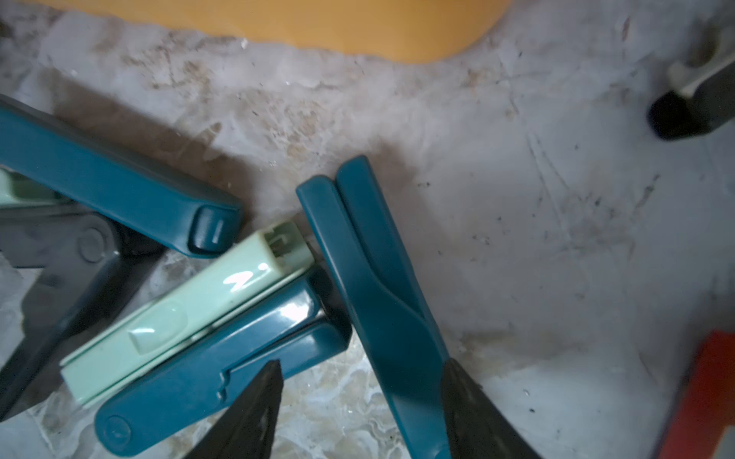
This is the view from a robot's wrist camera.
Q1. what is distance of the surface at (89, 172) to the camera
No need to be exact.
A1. Depth: 12 centimetres.

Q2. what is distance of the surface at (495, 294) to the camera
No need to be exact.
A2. Depth: 13 centimetres.

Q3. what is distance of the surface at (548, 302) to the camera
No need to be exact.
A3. Depth: 12 centimetres.

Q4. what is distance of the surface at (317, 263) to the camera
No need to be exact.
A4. Depth: 14 centimetres.

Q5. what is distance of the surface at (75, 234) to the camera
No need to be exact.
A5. Depth: 13 centimetres.

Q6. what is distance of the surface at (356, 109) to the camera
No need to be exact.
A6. Depth: 13 centimetres.

